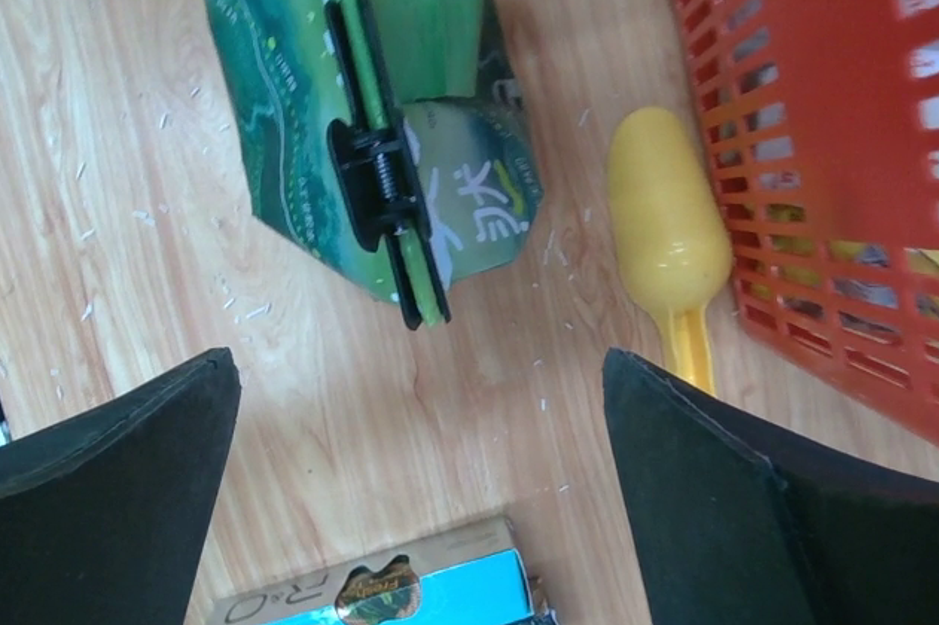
Checking: how far is the box seen at x=436, y=593 from my camera right now?
35 cm.
Say whether the arm needs to shift left or right to align with the box seen at x=436, y=593.
Right.
